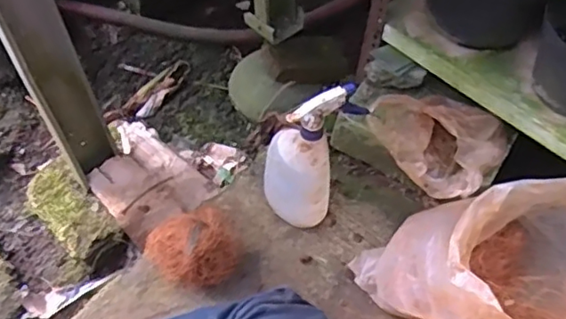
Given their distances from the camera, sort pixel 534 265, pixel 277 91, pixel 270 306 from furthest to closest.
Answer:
pixel 277 91 → pixel 534 265 → pixel 270 306

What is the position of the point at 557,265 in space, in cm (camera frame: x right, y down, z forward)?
(34.8, 13.5, 75.0)

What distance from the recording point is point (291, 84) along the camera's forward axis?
1.100m

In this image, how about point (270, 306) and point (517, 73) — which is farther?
point (517, 73)

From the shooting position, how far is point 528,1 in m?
0.947

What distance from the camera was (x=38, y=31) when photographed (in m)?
0.785

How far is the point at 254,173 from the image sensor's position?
993 millimetres

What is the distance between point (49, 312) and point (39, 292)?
0.128 feet

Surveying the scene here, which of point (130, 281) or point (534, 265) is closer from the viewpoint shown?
point (534, 265)

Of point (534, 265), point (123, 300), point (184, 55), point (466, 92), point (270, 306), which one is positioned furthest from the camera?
point (184, 55)

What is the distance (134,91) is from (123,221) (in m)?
0.352

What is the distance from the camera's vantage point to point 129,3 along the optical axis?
4.324ft

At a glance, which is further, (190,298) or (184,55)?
(184,55)

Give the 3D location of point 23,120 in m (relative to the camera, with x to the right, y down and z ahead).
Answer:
(-0.494, -0.074, 1.128)

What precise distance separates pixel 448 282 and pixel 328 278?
282 millimetres

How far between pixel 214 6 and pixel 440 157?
2.449 feet

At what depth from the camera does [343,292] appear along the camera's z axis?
866mm

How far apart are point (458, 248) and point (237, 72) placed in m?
0.670

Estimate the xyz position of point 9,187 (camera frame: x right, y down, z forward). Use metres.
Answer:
(-0.488, 0.050, 1.056)

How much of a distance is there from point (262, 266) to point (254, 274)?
0.68 inches

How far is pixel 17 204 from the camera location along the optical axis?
1026 mm

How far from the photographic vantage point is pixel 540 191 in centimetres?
66.8

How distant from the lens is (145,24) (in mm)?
1322
